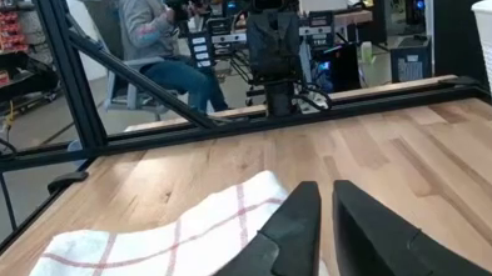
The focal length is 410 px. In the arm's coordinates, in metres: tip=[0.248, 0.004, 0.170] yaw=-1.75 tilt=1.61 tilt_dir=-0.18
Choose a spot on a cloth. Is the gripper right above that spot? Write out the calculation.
Cloth: pixel (169, 254)
Where the gripper would land: below the picture
Error right in the picture ≈ -0.124 m
Error up in the picture ≈ 0.182 m
Picture right, in the arm's axes = (cos(yaw), sin(yaw)) = (cos(-1.75), sin(-1.75)) = (-0.178, -0.984)
Picture up, in the arm's axes = (-sin(yaw), cos(yaw)) = (0.984, -0.178)
Move = error right × picture right + error up × picture up = -0.124 × (-0.178, -0.984) + 0.182 × (0.984, -0.178) = (0.201, 0.090) m
New position = tip + move = (0.248, 0.004) + (0.201, 0.090) = (0.449, 0.094) m
Distance to move = √(0.201² + 0.090²) = 0.220 m
Lined up (within 0.02 m)? 0.220 ≥ 0.02, so no
